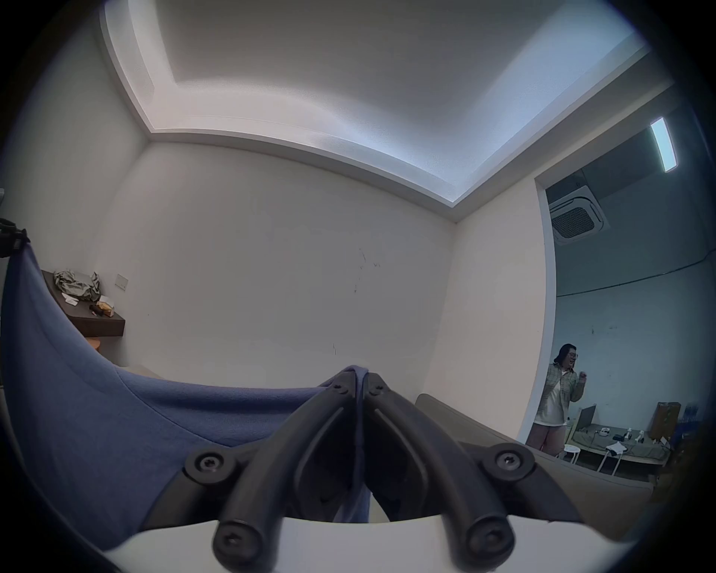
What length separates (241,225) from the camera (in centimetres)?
126.8

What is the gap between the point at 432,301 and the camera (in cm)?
148.5

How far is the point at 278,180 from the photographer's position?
4.509 ft

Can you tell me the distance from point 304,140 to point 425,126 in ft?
3.046

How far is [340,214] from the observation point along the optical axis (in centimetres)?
144.0

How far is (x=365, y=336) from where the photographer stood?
4.399 ft

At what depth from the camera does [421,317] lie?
1446 millimetres

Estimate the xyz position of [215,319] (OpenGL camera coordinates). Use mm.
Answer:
(-903, -203, -1144)

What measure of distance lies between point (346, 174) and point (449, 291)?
3.872ft

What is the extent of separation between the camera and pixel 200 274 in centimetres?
116.1

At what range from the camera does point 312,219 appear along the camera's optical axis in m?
1.387

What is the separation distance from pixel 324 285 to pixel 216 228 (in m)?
0.871

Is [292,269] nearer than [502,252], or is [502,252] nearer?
[502,252]

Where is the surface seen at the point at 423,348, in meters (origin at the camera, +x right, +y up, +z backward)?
(0.467, -0.434, -1.412)

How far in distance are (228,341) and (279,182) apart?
3.790 ft

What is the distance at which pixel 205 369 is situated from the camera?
3.523 feet

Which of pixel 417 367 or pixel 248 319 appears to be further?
pixel 417 367

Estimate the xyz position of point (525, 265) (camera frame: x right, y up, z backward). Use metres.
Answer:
(0.834, 0.106, -0.837)

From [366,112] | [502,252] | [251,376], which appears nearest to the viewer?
[502,252]

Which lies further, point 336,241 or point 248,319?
point 336,241

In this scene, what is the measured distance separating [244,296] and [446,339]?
1344mm

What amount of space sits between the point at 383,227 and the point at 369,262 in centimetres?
29.3

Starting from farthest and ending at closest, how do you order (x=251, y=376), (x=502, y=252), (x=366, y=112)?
(x=366, y=112) > (x=251, y=376) > (x=502, y=252)
